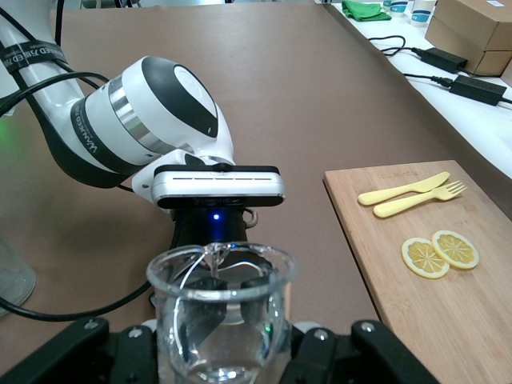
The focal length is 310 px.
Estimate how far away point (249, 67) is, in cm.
82.8
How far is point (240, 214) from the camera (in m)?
0.261
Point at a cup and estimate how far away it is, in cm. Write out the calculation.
Location: (222, 327)
Endpoints: (157, 312), (285, 312)
Span in pixels = 285 - 157 = 128 px
True span ~ 4.7 cm
Distance = focal length * true span / span in pixels = 310 * 4.7 / 128 = 11.4 cm
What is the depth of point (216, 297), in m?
0.103
